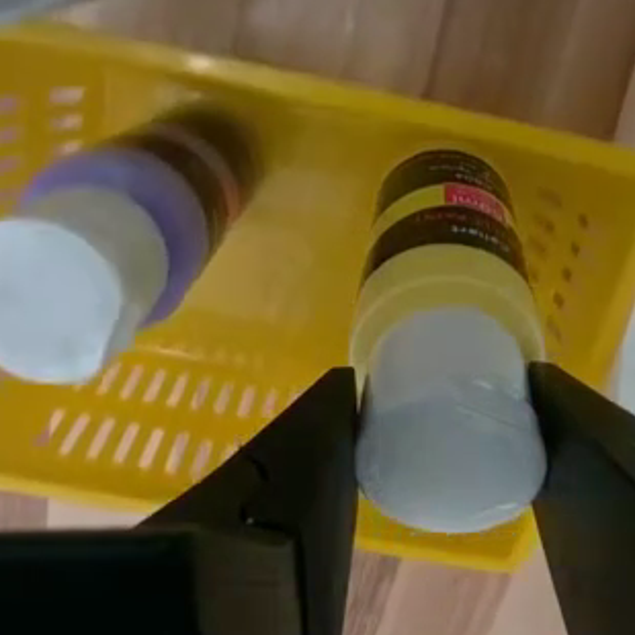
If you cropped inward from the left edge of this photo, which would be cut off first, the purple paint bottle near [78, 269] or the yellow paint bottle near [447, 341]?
the purple paint bottle
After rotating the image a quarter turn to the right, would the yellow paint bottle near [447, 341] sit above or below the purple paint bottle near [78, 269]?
below
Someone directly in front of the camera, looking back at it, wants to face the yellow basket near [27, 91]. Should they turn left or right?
right
